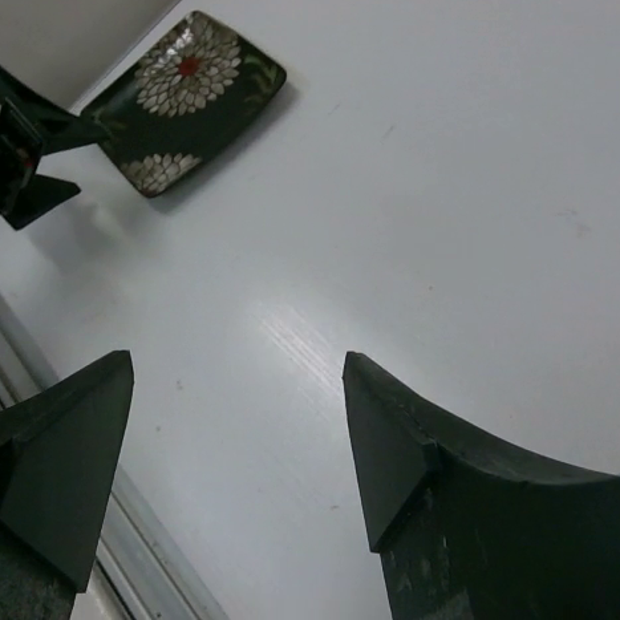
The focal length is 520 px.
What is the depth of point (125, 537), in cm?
41.6
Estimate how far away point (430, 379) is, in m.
0.38
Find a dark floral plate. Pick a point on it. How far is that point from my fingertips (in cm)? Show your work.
Where the fingertips would meet: at (235, 364), depth ~ 14.9 cm
Dark floral plate: at (205, 82), depth ~ 57.2 cm
Forward = object depth - fingertip depth = 57.2 - 14.9 = 42.3 cm
Right of the fingertips ~ -5.0 cm
Down from the fingertips ~ -25.6 cm
Straight-line distance = sqrt(forward**2 + right**2 + down**2) = sqrt(42.3**2 + (-5.0)**2 + (-25.6)**2) = 49.7 cm
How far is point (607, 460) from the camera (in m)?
0.32
